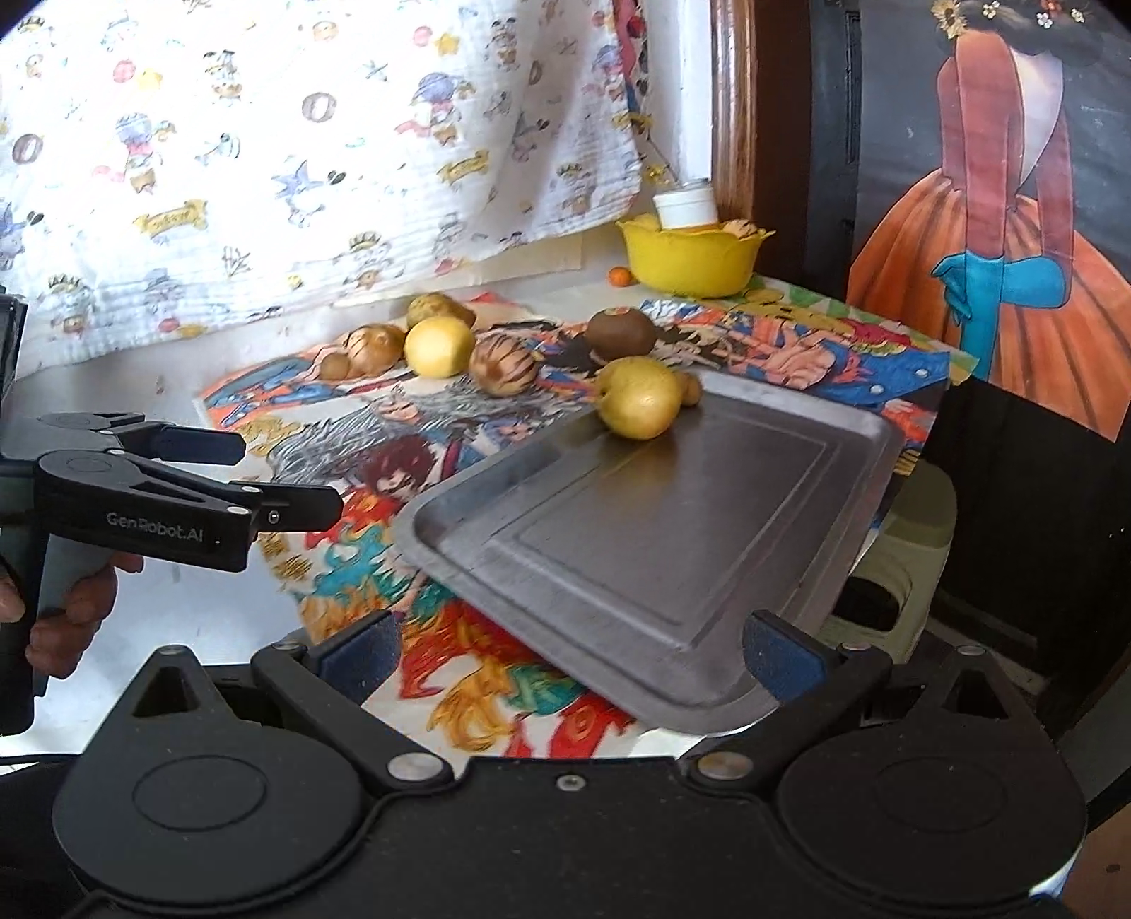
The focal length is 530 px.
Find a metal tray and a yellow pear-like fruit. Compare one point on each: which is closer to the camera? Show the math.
Metal tray: at (630, 560), depth ≈ 25.5 cm
Yellow pear-like fruit: at (642, 394), depth ≈ 32.7 cm
Depths: 25.5 < 32.7
Closer to the camera: metal tray
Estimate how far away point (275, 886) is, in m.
0.033
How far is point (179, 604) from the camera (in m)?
0.220
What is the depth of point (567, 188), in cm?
61.3
